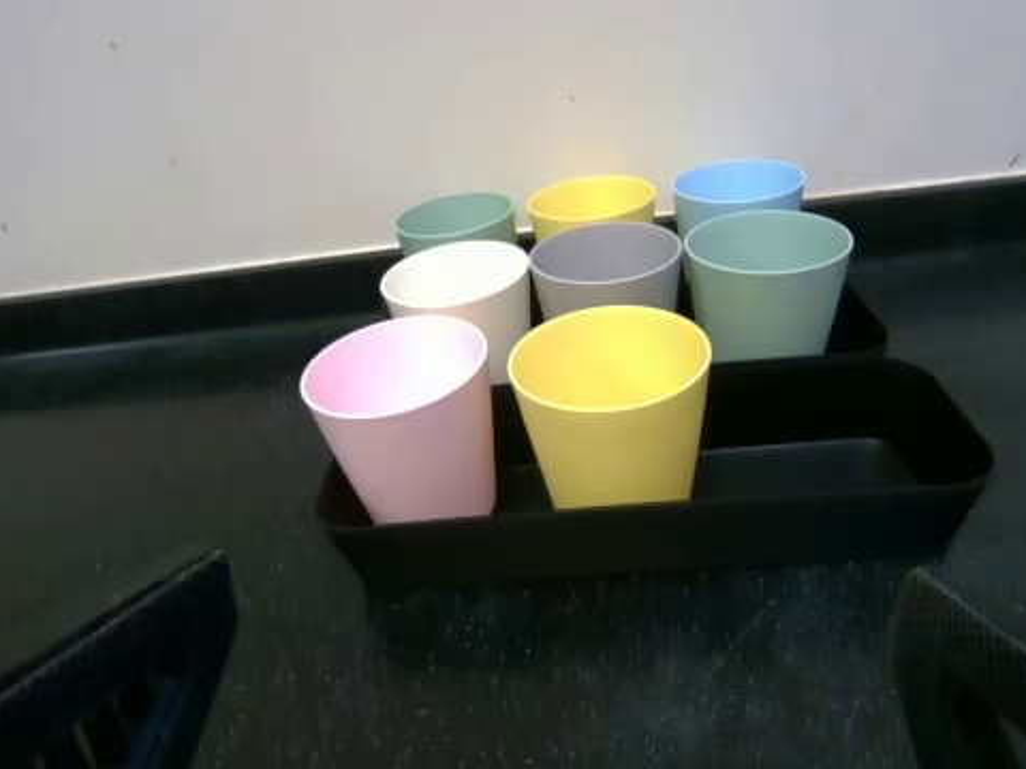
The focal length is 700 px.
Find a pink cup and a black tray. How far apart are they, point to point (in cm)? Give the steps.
Pink cup: at (396, 381), depth ~ 29.5 cm
Black tray: at (847, 456), depth ~ 31.8 cm
Gap across the image ~ 20.6 cm
Depth gap = 31.8 - 29.5 = 2.3 cm
Total distance = sqrt(gap across the image**2 + depth gap**2) = sqrt(20.6**2 + 2.3**2) = 20.7 cm
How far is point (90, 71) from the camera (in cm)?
43.5
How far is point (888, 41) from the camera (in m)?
0.409
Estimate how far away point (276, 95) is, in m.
0.439
